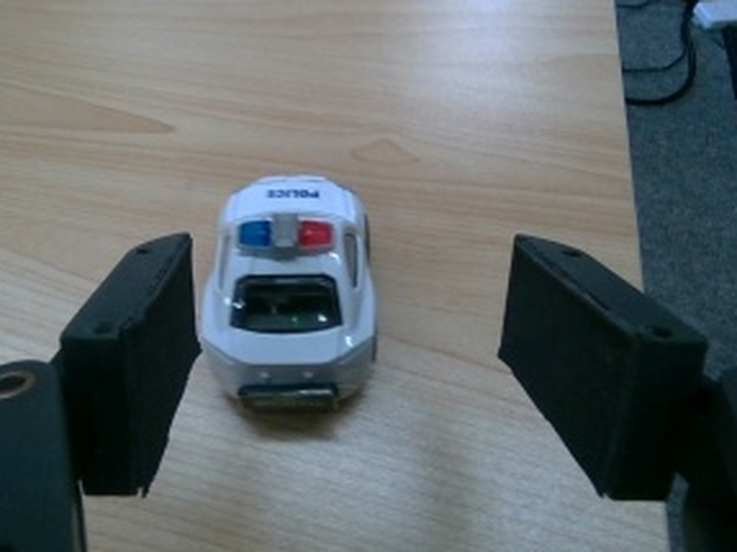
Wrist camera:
Quick one: is the small white toy police car at (288, 288) under 1 inch wide?
(1) Yes
(2) No
2
Checking: how far is the small white toy police car at (288, 288) from my camera right now?
(1) 1.7 inches
(2) 1.0 inches
(3) 4.8 inches
(4) 2.8 inches
3
